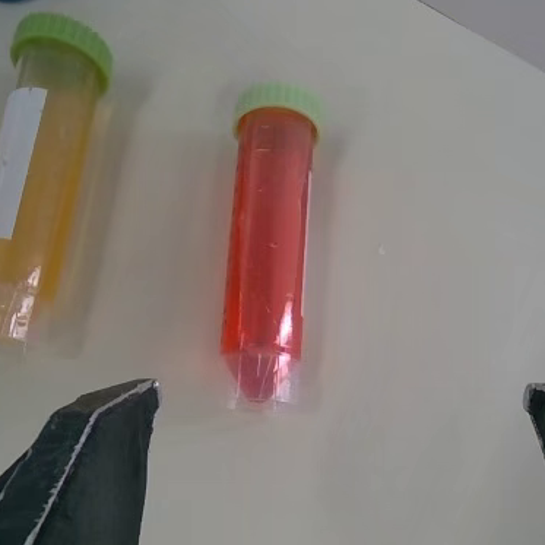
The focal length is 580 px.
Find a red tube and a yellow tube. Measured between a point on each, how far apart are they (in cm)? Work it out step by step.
Red tube: at (268, 256), depth ≈ 20.9 cm
Yellow tube: at (37, 180), depth ≈ 19.9 cm
Difference in the image plane ≈ 8.4 cm
Depth difference = 20.9 - 19.9 = 1.0 cm
Distance = √(difference in the image plane² + depth difference²) = √(8.4² + 1.0²) = 8.5 cm
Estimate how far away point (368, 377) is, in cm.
22.9
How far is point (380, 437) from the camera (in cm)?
22.2
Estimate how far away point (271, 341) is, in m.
0.201
